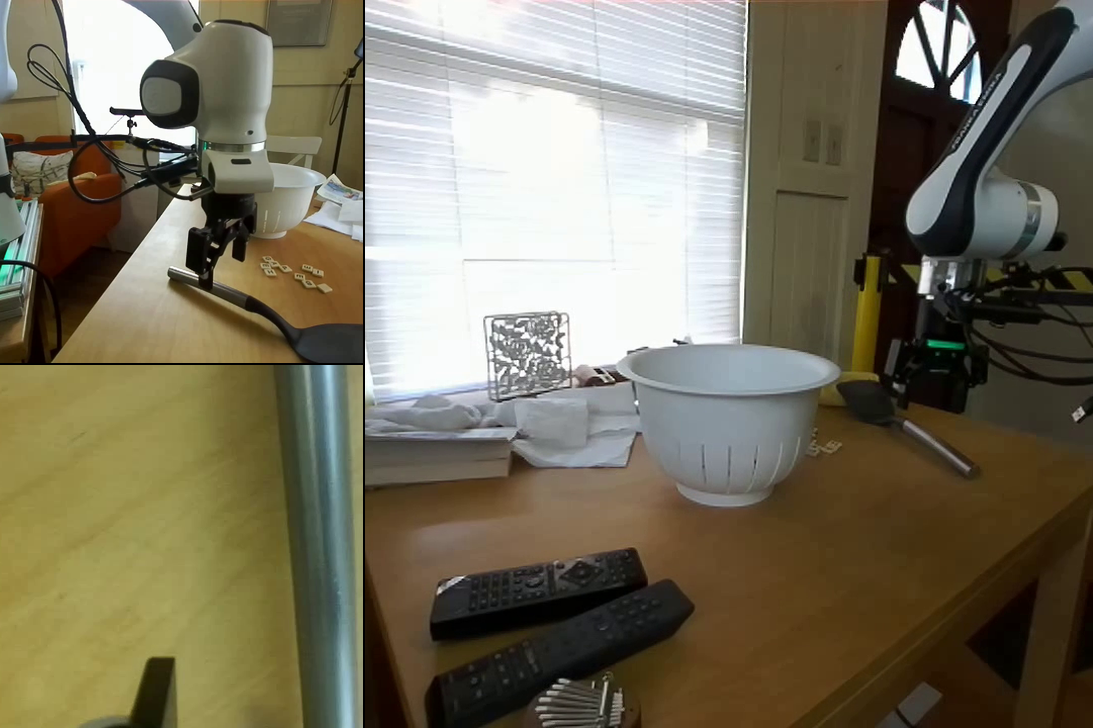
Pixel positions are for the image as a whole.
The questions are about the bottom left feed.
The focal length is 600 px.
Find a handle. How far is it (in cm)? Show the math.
Pixel: (325, 549)
Edge pixels: (291, 557), (353, 554)
Size in pixels = √((353 − 291)² + (557 − 554)²) = 62 px
Actual size ≈ 1.9 cm
Distance = focal length × actual size / size in pixels = 600 × 1.9 / 62 = 18.4 cm
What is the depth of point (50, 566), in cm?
20.4
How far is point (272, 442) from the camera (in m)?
0.198
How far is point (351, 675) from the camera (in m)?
0.195
